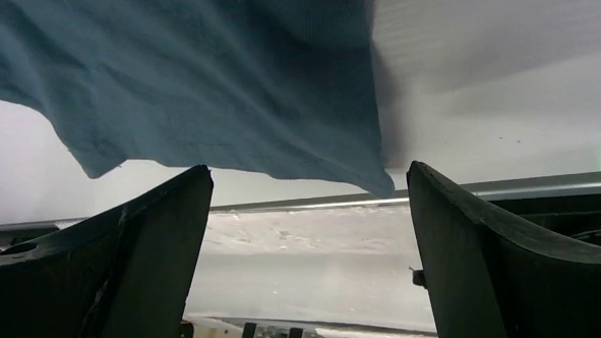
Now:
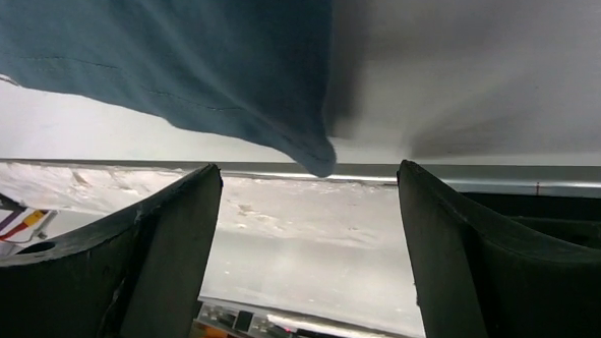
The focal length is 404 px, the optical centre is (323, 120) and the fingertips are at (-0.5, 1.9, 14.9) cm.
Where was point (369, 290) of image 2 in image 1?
[406, 295]
